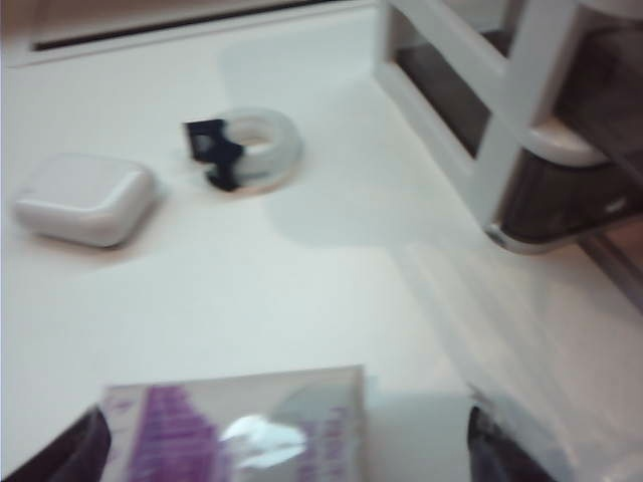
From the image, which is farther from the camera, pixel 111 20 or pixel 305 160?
pixel 111 20

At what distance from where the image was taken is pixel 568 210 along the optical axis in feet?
0.60

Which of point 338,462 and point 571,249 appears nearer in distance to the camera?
point 338,462

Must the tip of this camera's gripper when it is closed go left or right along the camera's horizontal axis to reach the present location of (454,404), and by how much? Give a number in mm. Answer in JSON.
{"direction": "right", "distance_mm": 52}

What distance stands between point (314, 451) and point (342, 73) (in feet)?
0.77

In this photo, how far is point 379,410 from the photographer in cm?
15.6

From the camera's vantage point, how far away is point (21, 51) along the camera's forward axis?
31.8cm

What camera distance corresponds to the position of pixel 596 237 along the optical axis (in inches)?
7.96

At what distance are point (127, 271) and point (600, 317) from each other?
0.631 ft

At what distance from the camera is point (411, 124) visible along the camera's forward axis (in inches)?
9.91

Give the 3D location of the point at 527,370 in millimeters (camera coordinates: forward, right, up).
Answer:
(164, 71, -46)

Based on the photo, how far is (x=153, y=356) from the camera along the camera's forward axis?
0.17 m

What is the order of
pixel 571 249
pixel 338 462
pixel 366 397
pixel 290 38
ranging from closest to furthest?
pixel 338 462 < pixel 366 397 < pixel 571 249 < pixel 290 38

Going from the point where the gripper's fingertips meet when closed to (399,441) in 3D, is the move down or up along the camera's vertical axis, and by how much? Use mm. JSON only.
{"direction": "down", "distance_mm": 27}

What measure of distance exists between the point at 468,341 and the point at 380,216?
0.231 ft

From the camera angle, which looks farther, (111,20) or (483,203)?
(111,20)

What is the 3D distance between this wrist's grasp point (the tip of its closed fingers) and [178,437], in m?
0.04

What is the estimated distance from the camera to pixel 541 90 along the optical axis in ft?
0.50

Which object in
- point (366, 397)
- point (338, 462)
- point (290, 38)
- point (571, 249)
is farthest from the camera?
point (290, 38)

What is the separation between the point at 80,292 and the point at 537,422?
180 millimetres

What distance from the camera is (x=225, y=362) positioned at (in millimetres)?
168

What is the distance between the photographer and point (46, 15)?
13.92 inches

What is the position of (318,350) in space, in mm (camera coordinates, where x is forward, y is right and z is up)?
(170, -4, -41)

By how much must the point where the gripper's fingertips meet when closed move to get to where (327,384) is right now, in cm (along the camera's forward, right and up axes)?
(3.4, 0.8, -0.2)

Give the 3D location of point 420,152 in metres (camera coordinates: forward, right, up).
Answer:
(0.240, 0.048, 0.048)

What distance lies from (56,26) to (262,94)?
0.621 ft

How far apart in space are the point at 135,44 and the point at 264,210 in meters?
0.19
